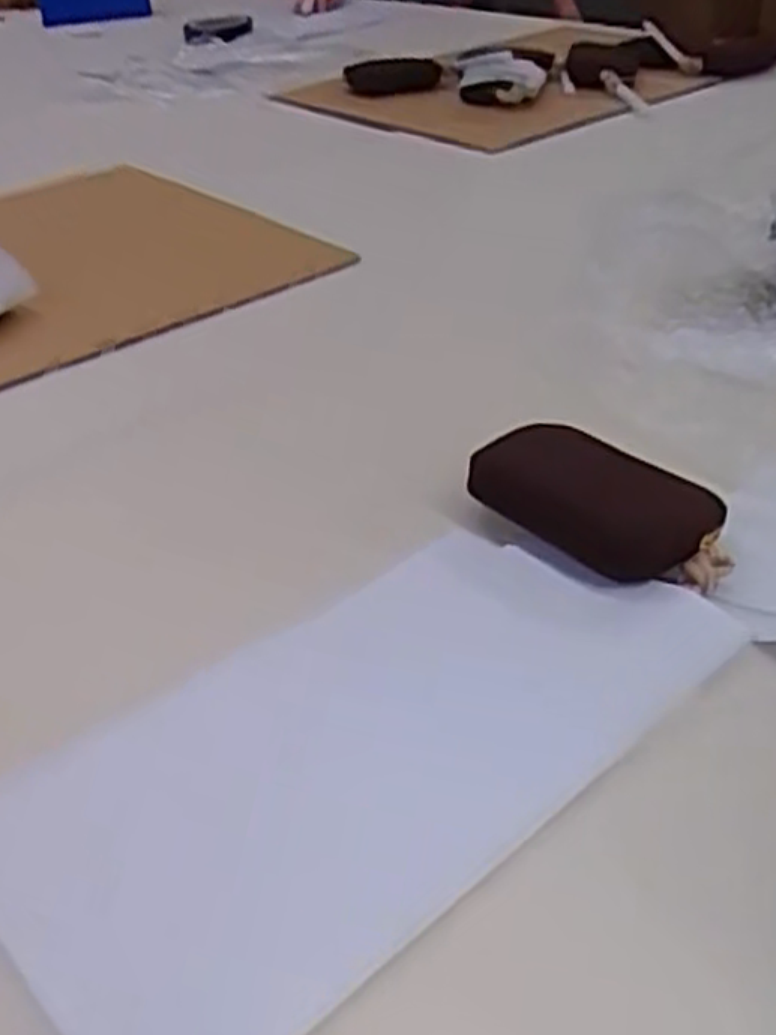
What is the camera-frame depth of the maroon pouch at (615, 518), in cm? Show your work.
Opposite edges: (474, 451), (729, 569)
Real size across the line of sight ≈ 14.1 cm
Size in pixels = √((729 - 474)² + (569 - 451)²) = 281 px
Focal length ≈ 1020 px
Distance = focal length × real size / size in pixels = 1020 × 14.1 / 281 = 51.2 cm
